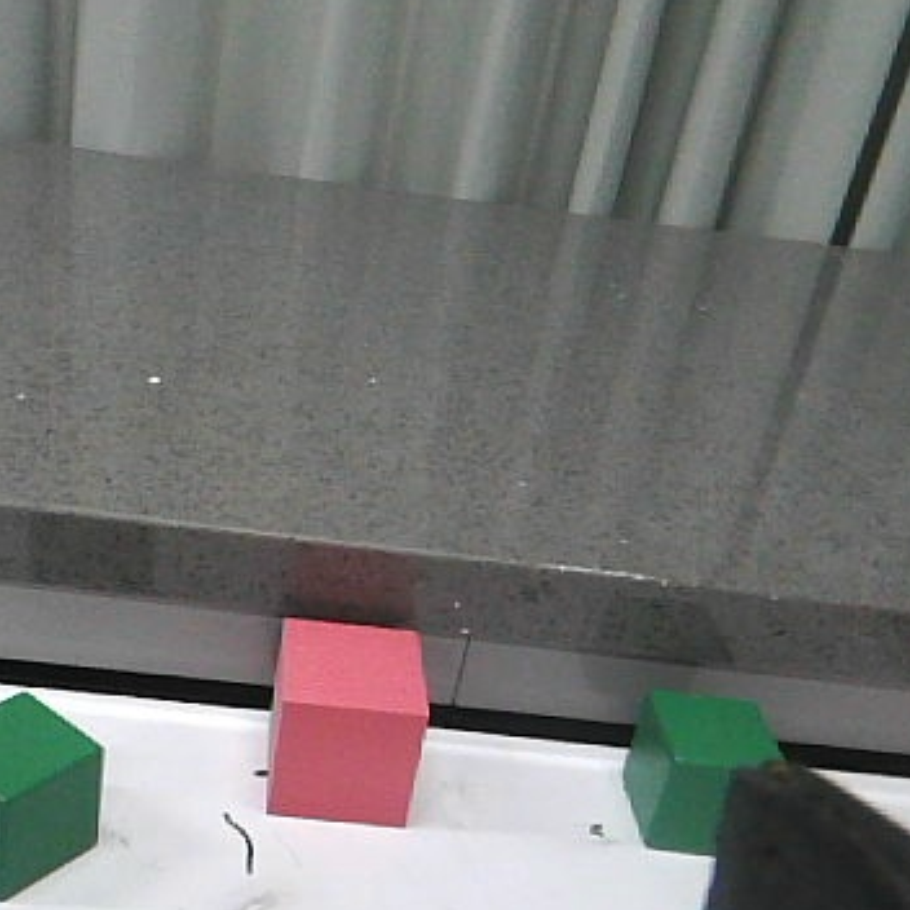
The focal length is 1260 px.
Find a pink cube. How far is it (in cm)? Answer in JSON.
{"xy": [352, 709], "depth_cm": 49.9}
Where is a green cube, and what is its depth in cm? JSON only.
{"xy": [14, 776], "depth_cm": 45.8}
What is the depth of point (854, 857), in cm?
8.3
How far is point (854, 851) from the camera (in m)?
0.083
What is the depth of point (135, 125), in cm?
108.4
